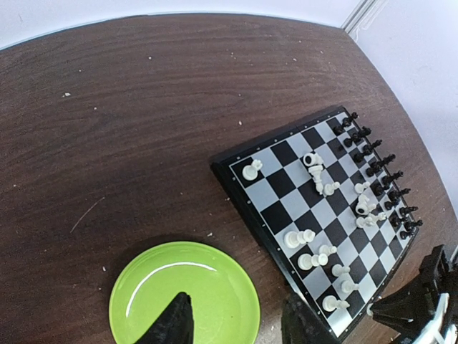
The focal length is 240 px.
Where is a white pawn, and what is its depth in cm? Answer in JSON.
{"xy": [250, 171], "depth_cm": 28.2}
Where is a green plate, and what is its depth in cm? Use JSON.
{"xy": [196, 269], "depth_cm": 23.5}
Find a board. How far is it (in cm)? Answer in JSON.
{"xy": [280, 202], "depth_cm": 28.3}
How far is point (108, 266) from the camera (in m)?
0.213
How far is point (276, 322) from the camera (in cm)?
24.2
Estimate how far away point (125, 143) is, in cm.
26.9
